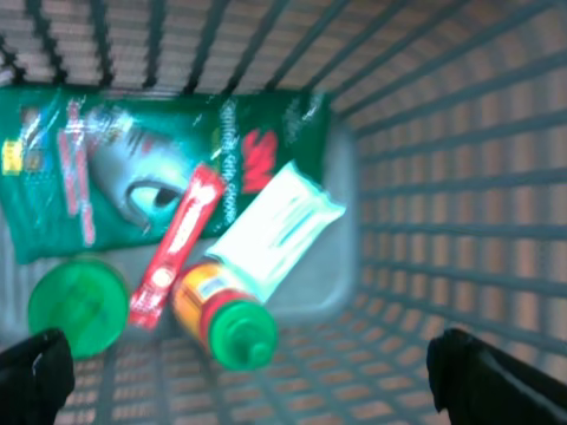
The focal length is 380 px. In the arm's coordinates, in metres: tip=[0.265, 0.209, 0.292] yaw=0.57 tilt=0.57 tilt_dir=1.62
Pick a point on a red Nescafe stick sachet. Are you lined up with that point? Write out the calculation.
Red Nescafe stick sachet: at (206, 187)
Going straight down, the gripper lands at: (166, 260)
Gap right in the image: about 0.033 m
Gap up in the image: about 0.066 m
Image right, in the arm's axes = (cos(yaw), sin(yaw)) = (cos(0.57), sin(0.57)) = (0.842, 0.540)
Image up, in the arm's axes = (-sin(yaw), cos(yaw)) = (-0.540, 0.842)
Move = gap right * image right + gap up * image up = 0.033 * (0.842, 0.540) + 0.066 * (-0.540, 0.842) = (-0.008, 0.073) m
Goal = tip + move = (0.265, 0.209) + (-0.008, 0.073) = (0.257, 0.282) m
Distance to move = sqrt((-0.008)^2 + 0.073^2) = 0.073 m
Lined up (within 0.02 m)? 0.073 >= 0.02, so no
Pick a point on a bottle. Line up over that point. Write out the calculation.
Bottle: at (225, 318)
Going straight down, the gripper lands at: (166, 260)
Gap right in the image: about 0.022 m
Gap up in the image: about -0.023 m
Image right, in the arm's axes = (cos(yaw), sin(yaw)) = (cos(0.57), sin(0.57)) = (0.842, 0.540)
Image up, in the arm's axes = (-sin(yaw), cos(yaw)) = (-0.540, 0.842)
Move = gap right * image right + gap up * image up = 0.022 * (0.842, 0.540) + (-0.023) * (-0.540, 0.842) = (0.031, -0.007) m
Goal = tip + move = (0.265, 0.209) + (0.031, -0.007) = (0.296, 0.202) m
Distance to move = sqrt(0.031^2 + (-0.007)^2) = 0.032 m
Already lined up (within 0.02 m)? 0.032 >= 0.02, so no
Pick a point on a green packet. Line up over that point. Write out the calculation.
Green packet: at (96, 154)
Going straight down, the gripper lands at: (166, 260)
Gap right in the image: about -0.059 m
Gap up in the image: about 0.088 m
Image right, in the arm's axes = (cos(yaw), sin(yaw)) = (cos(0.57), sin(0.57)) = (0.842, 0.540)
Image up, in the arm's axes = (-sin(yaw), cos(yaw)) = (-0.540, 0.842)
Move = gap right * image right + gap up * image up = -0.059 * (0.842, 0.540) + 0.088 * (-0.540, 0.842) = (-0.097, 0.042) m
Goal = tip + move = (0.265, 0.209) + (-0.097, 0.042) = (0.168, 0.251) m
Distance to move = sqrt((-0.097)^2 + 0.042^2) = 0.106 m
Already lined up (within 0.02 m)? 0.106 >= 0.02, so no
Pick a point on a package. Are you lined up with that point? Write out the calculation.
Package: at (264, 243)
Going straight down, the gripper lands at: (166, 260)
Gap right in the image: about 0.087 m
Gap up in the image: about 0.015 m
Image right, in the arm's axes = (cos(yaw), sin(yaw)) = (cos(0.57), sin(0.57)) = (0.842, 0.540)
Image up, in the arm's axes = (-sin(yaw), cos(yaw)) = (-0.540, 0.842)
Move = gap right * image right + gap up * image up = 0.087 * (0.842, 0.540) + 0.015 * (-0.540, 0.842) = (0.065, 0.060) m
Goal = tip + move = (0.265, 0.209) + (0.065, 0.060) = (0.330, 0.269) m
Distance to move = sqrt(0.065^2 + 0.060^2) = 0.088 m
Lined up (within 0.02 m)? 0.088 >= 0.02, so no
